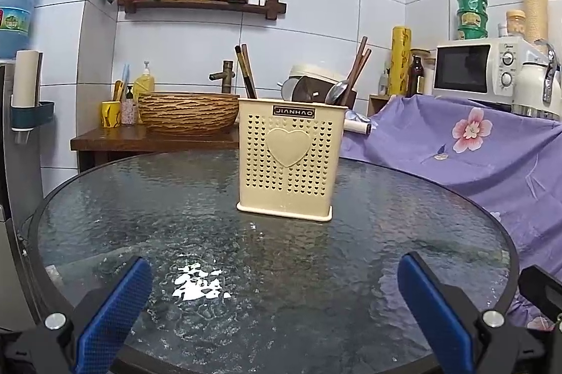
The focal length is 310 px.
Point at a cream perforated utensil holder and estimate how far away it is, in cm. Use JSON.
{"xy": [289, 142], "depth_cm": 39.8}
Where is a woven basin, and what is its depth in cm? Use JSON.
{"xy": [177, 113], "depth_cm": 95.7}
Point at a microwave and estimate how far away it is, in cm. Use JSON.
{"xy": [477, 70], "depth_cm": 93.3}
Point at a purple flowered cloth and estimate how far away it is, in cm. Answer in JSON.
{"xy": [416, 138], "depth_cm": 106.6}
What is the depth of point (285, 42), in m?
1.40
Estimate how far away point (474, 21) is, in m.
0.99
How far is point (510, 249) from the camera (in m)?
0.33
